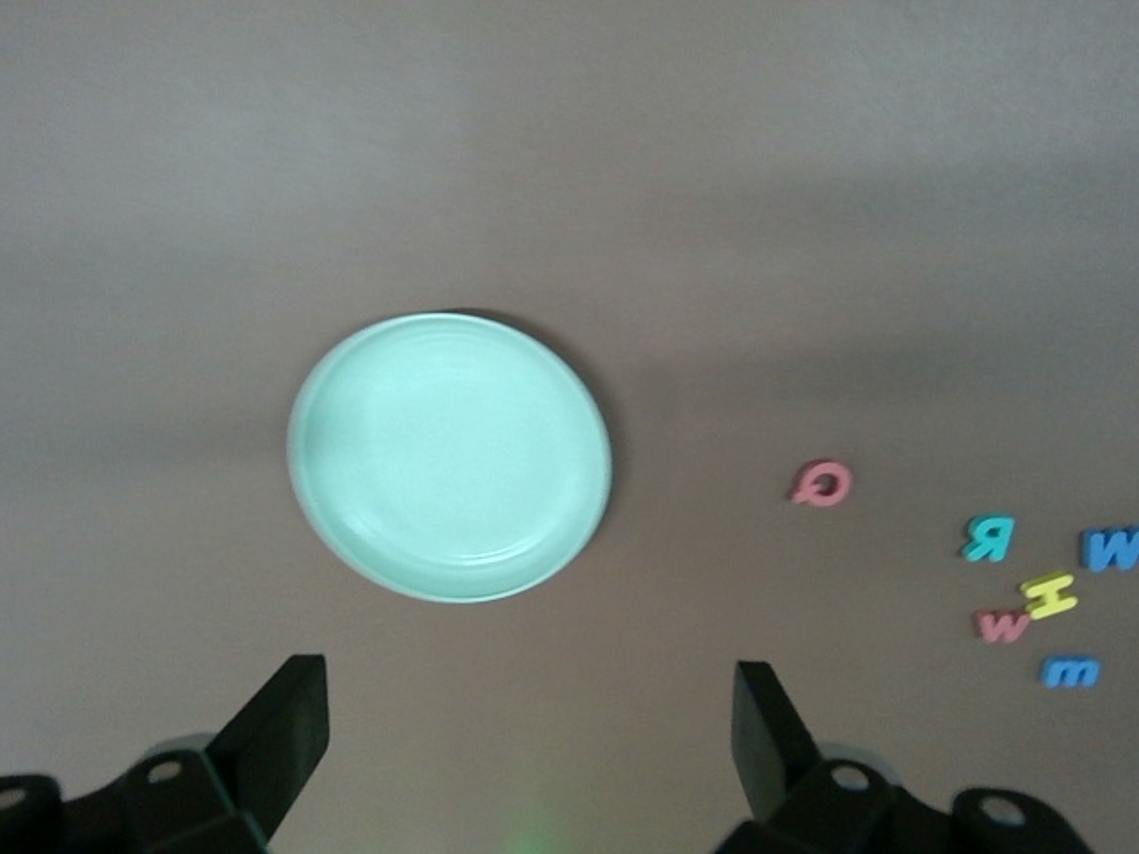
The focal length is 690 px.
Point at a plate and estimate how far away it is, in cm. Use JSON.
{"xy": [452, 463], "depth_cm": 45.9}
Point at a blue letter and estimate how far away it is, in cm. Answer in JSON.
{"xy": [990, 532], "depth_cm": 48.3}
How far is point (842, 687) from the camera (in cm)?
53.4
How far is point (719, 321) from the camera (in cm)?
42.9
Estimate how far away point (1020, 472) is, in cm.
46.7
